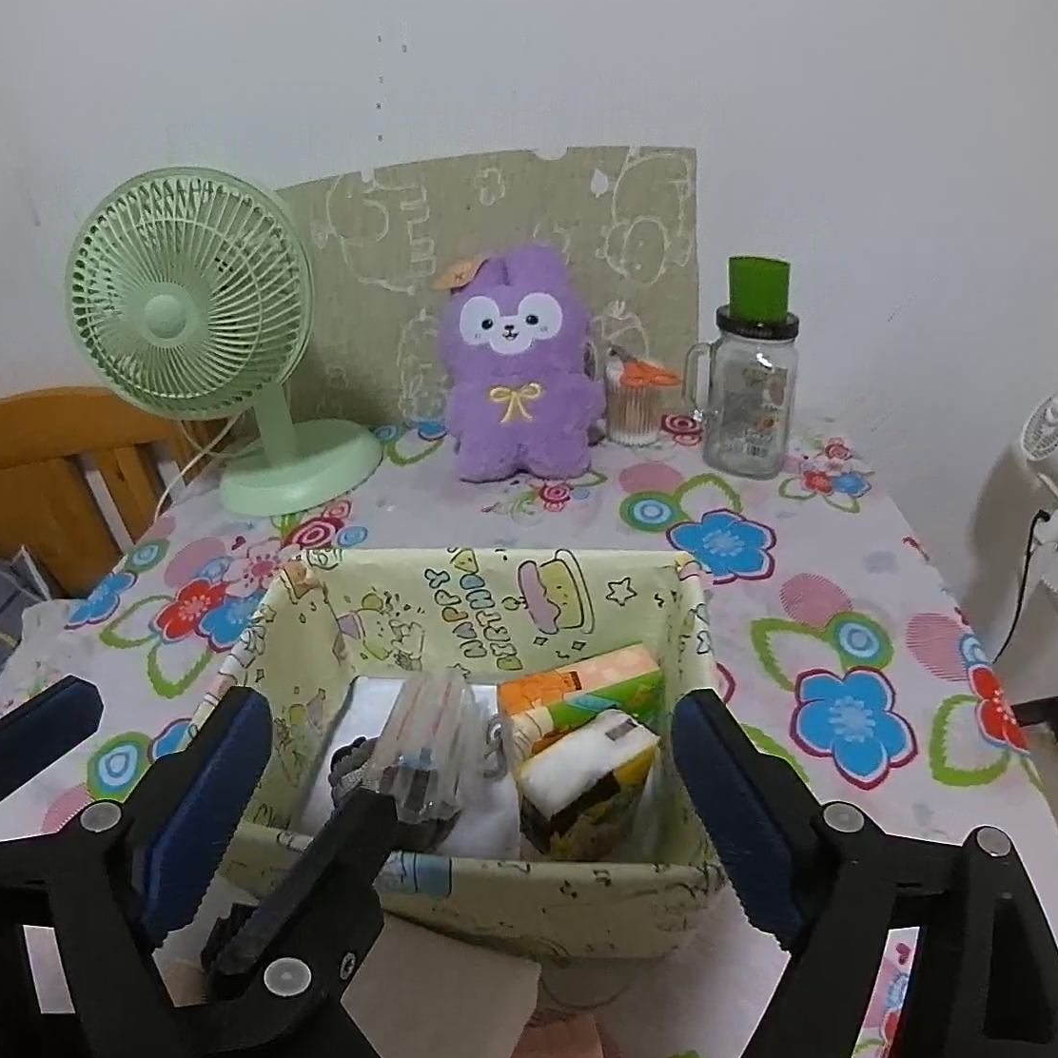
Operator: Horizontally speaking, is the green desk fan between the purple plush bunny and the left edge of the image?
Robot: yes
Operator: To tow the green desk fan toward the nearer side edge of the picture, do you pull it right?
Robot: no
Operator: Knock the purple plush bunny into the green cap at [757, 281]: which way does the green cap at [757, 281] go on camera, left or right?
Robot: right
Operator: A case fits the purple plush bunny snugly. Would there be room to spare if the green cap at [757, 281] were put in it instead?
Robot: yes
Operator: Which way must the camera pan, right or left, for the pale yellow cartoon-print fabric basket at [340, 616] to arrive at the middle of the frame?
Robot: left
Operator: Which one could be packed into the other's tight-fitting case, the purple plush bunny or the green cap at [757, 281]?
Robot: the green cap
